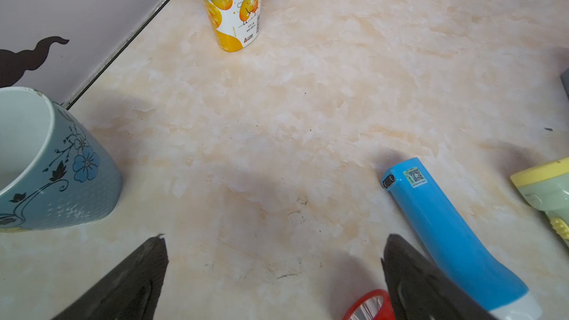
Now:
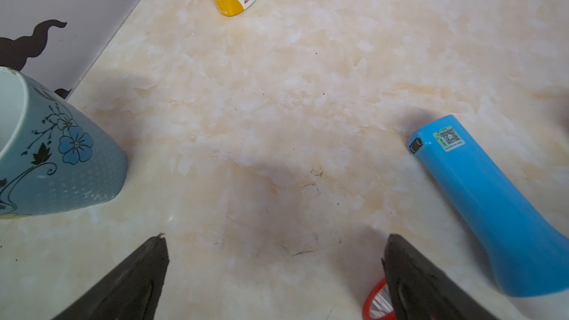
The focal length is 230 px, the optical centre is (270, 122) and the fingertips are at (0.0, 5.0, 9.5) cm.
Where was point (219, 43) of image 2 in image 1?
[218, 75]
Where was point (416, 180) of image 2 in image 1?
[387, 212]
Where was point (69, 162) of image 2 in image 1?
[79, 179]
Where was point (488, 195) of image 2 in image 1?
[444, 227]
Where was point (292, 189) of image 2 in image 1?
[280, 216]
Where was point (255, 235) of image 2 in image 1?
[244, 258]
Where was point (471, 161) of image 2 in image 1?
[432, 197]
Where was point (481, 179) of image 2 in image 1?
[439, 213]
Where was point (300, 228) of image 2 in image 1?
[285, 253]
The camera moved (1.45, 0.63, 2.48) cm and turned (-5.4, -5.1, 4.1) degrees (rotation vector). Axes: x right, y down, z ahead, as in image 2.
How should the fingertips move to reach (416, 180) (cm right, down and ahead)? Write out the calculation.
Same point in image 1: (387, 212)
Lens distortion: small
With the camera's turn undone = (387, 212) rotated by (5.4, 5.1, -4.1) degrees = (416, 182)
Disparity in y = 182 − 180 = 2 px, too small to triangulate
Depth ≈ 18.4 cm
Right of the camera ≈ 11.7 cm
Down from the camera ≈ 4.4 cm
Offset = (right, down, depth) − fingertips = (11.7, 4.4, 18.4) − (0.0, 5.0, 9.5) = (11.7, -0.6, 8.9) cm
Would closing now pinch that exact spot? no
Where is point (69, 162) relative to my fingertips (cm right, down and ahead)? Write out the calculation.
Same point in image 1: (79, 179)
Lens distortion: small
With the camera's turn undone = (79, 179) rotated by (5.4, 5.1, -4.1) degrees = (118, 165)
Disparity in x = 118 − 69 = 49 px
Pixels from centre = 118 − 270 = -152 px
Depth = (focal length × move right − pixels from centre × move ahead) ÷ disparity = (230 × 1.45 − (-152) × 2.48) ÷ 49 = (333.5 − (-376.96)) ÷ 49 = 710.46 ÷ 49 = 14.5 cm
Right of the camera = (x − centre x) × depth ÷ focal length = (69 − 270) × 14.5 ÷ 230 = -12.7 cm
Down from the camera = (y − centre y) × depth ÷ focal length = (162 − 122) × 14.5 ÷ 230 = 2.5 cm
Offset = (right, down, depth) − fingertips = (-12.7, 2.5, 14.5) − (0.0, 5.0, 9.5) = (-12.7, -2.5, 5.0) cm
Would closing now pinch that exact spot? no
